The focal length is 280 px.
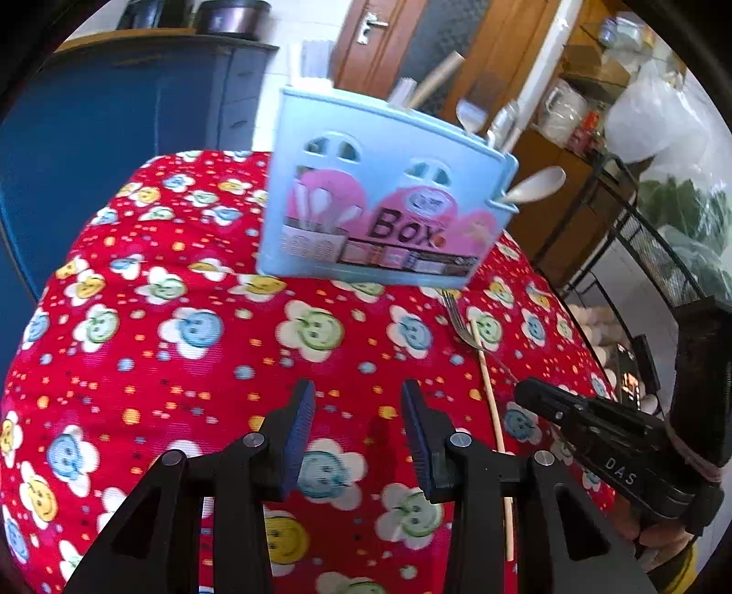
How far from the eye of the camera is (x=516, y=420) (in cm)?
17.8

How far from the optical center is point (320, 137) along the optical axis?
132mm

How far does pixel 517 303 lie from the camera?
26.0cm

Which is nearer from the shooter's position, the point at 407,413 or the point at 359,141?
the point at 407,413

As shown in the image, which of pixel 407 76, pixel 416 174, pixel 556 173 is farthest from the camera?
pixel 407 76

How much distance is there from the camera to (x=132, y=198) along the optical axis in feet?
0.72

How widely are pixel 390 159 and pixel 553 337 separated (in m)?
0.25

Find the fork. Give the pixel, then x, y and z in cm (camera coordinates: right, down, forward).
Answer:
(458, 320), at (8.0, 0.6, 22.3)

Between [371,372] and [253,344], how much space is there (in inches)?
2.89

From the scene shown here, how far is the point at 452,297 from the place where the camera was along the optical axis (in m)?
0.23

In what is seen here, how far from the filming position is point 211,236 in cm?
21.9

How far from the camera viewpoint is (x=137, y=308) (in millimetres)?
144

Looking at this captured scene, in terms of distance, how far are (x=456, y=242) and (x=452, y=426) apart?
0.509ft

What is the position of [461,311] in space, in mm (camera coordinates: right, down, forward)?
(86, -1, 229)

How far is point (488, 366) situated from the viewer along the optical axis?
0.21 meters

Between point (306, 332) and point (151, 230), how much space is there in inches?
7.12

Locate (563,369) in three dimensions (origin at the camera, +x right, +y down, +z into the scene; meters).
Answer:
(0.202, 0.056, 0.225)

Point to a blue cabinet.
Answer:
(115, 101)

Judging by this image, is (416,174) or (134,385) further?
(416,174)

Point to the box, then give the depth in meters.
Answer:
(380, 206), 0.167 meters
